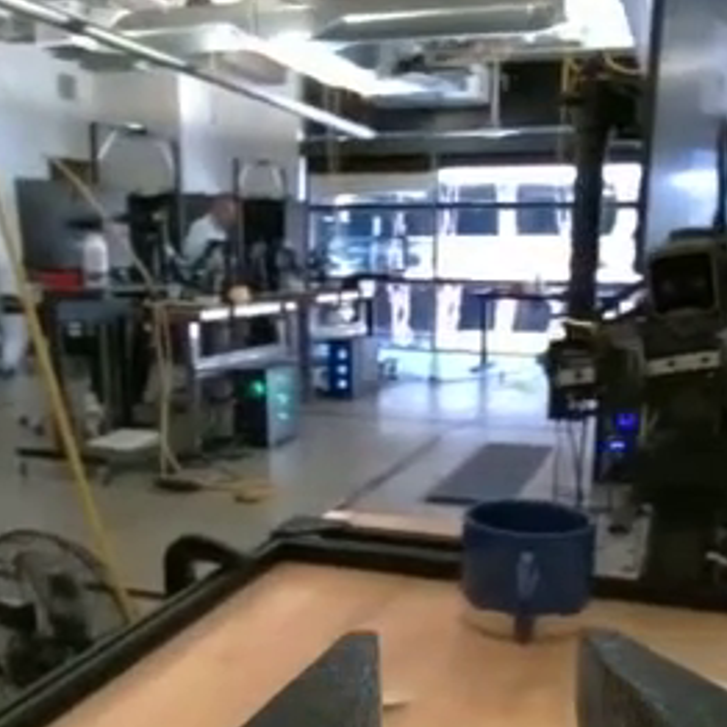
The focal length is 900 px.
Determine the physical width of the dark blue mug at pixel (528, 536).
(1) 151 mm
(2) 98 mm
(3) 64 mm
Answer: 2
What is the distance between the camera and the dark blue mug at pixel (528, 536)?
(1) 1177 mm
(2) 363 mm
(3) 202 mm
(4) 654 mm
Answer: 4
